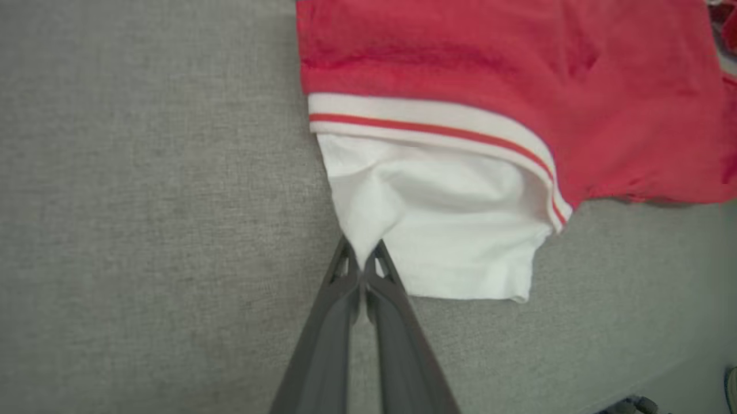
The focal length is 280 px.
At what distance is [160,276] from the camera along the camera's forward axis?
112mm

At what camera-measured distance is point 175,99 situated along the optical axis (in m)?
0.131

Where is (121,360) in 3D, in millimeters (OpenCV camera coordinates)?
(-95, 55, 103)

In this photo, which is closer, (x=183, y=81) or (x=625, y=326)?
(x=183, y=81)

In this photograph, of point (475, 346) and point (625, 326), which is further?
point (625, 326)

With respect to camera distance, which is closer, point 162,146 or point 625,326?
point 162,146

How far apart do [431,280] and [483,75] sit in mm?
100

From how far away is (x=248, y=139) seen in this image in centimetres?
13.3

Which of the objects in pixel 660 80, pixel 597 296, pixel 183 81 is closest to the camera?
pixel 183 81

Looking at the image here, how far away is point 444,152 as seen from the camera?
0.130 m

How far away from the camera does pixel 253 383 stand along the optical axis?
11.2cm

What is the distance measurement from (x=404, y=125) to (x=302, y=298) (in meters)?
0.090

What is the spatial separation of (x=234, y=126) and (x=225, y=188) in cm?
3.2

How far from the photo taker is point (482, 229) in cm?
14.2

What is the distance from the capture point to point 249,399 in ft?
0.364

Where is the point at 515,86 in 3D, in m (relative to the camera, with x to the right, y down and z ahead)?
(0.070, -0.063, 0.133)

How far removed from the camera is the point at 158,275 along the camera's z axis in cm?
11.1

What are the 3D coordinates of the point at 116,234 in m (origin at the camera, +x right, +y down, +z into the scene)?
(-0.103, 0.007, 0.111)

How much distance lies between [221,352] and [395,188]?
100 mm

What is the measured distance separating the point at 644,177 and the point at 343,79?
0.209 metres

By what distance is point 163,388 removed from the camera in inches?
4.10

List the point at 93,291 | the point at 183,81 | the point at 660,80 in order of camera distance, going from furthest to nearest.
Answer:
the point at 660,80 > the point at 183,81 > the point at 93,291
